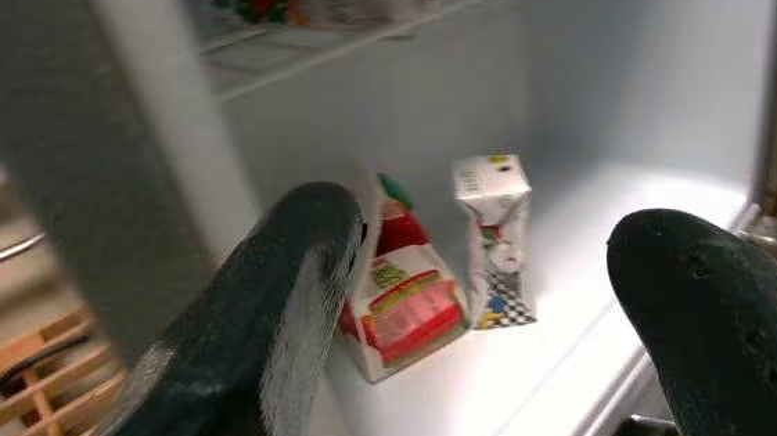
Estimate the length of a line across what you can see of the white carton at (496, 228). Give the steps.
Real size ~ 11.0 cm
Endpoints: (487, 155), (509, 327)
Size in the image = sqrt((509 - 487)**2 + (327 - 155)**2) = 173 px
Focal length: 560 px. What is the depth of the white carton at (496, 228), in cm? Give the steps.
Depth = focal length * real size / size in the image = 560 * 11.0 / 173 = 35.6 cm
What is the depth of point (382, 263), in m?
0.357
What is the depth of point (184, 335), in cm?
6.1
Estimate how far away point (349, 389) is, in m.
0.332
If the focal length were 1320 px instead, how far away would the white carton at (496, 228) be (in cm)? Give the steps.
Depth = focal length * real size / size in the image = 1320 * 11.0 / 173 = 83.9 cm
